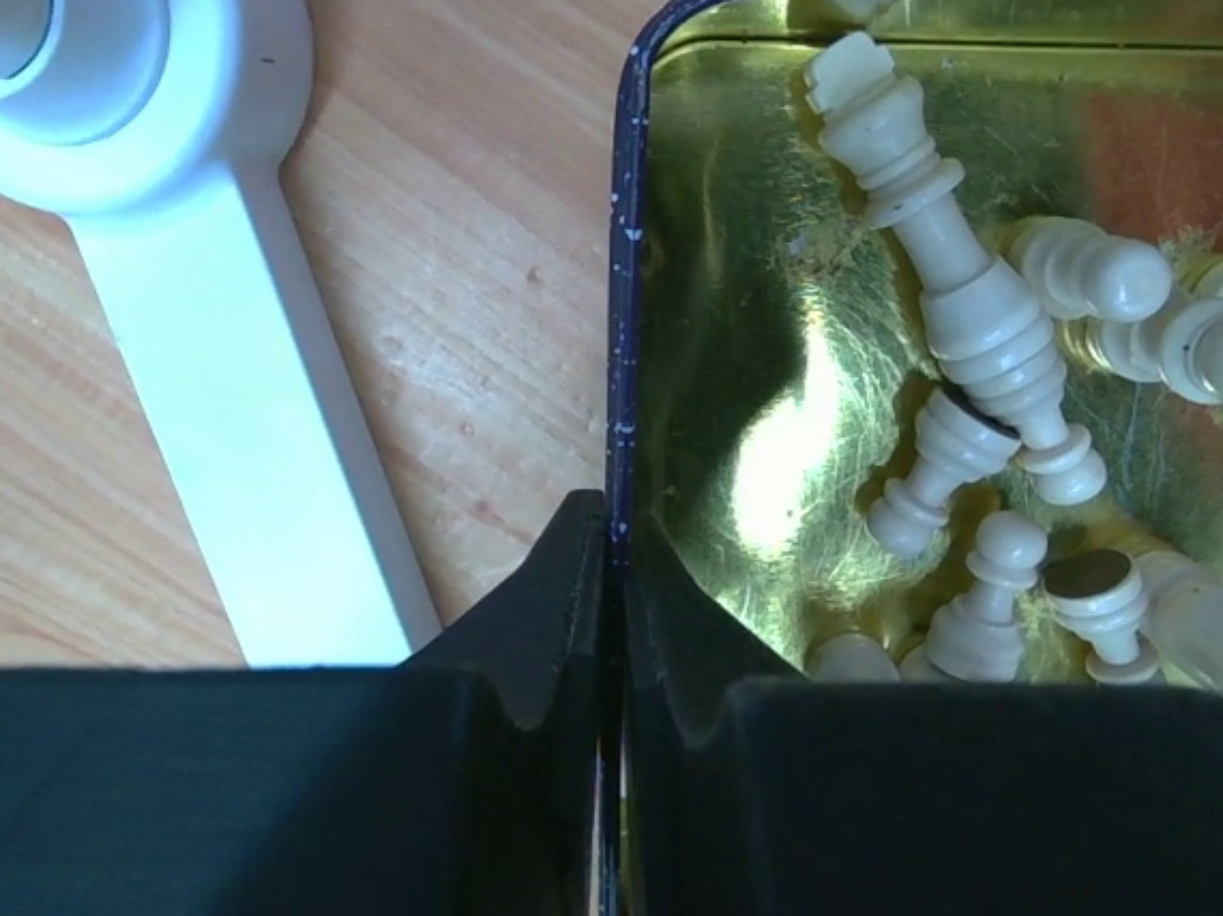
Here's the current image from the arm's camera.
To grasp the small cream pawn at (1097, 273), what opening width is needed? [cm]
1.4 cm
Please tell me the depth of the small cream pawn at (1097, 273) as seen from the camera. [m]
0.138 m
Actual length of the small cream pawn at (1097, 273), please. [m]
0.022 m
